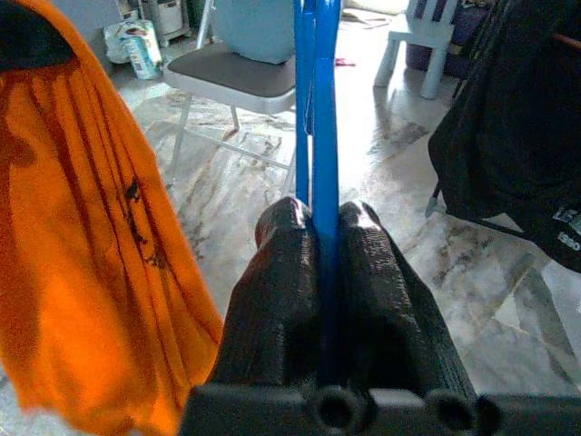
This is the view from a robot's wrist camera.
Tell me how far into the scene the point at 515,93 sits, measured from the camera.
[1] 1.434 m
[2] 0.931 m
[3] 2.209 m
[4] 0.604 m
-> [4] 0.604 m
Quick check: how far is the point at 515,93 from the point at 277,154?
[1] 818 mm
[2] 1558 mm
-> [1] 818 mm
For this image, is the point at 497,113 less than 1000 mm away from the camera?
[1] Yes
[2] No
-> [1] Yes
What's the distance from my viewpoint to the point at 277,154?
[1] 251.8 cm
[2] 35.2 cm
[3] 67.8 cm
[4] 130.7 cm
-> [4] 130.7 cm
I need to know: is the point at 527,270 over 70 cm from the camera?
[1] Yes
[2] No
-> [1] Yes
